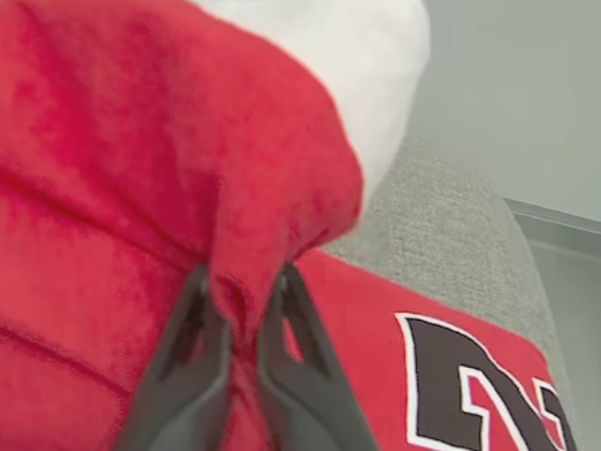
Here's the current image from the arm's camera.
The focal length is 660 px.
What's the camera depth reading for point column 420, row 253? Use a full sentence. Answer: Point column 420, row 253 appears at a camera distance of 11.3 inches.
If I'm looking through this camera, how far away is point column 578, row 149? Use a full sentence. Answer: The image puts point column 578, row 149 at a depth of 27.9 inches.
Can you tell how far point column 554, row 208 is from the camera? Use a full sentence. Answer: Point column 554, row 208 appears at a camera distance of 31.1 inches.
Tell me if point column 454, row 110 is nearer to the camera than 20 inches. Return a boolean. Answer: false
